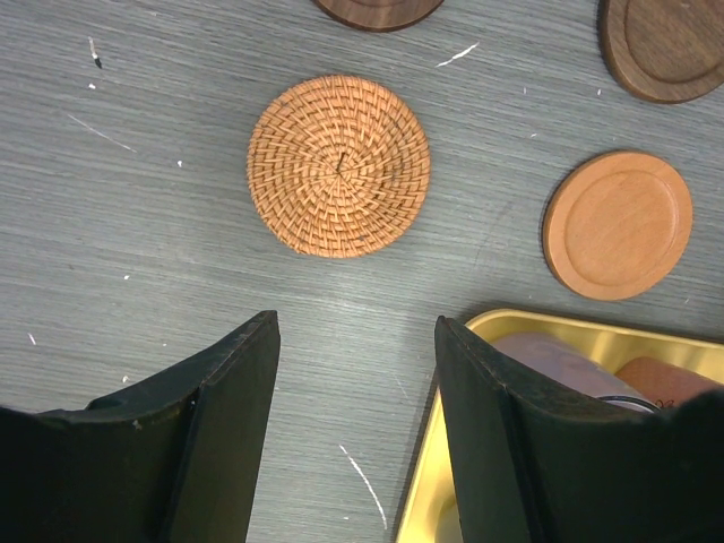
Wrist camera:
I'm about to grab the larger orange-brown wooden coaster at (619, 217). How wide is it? About 8.9 cm, judging by the image.
